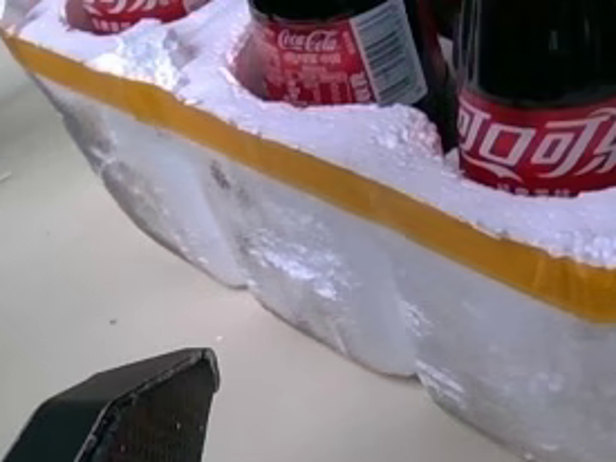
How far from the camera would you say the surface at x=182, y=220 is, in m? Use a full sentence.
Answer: The surface at x=182, y=220 sits 0.319 meters from the camera.
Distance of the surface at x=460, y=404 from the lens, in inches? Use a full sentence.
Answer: The surface at x=460, y=404 lies at roughly 10.1 inches from the camera.
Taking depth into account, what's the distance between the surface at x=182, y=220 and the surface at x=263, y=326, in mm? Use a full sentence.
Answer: The straight-line distance between the surface at x=182, y=220 and the surface at x=263, y=326 is 46 millimeters.
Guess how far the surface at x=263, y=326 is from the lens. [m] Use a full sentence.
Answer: From where the picture was taken, the surface at x=263, y=326 is about 0.320 meters away.
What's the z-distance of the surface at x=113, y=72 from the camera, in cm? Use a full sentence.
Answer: From where the picture was taken, the surface at x=113, y=72 is about 27.3 centimeters away.
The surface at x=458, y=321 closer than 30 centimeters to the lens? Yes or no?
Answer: Yes.
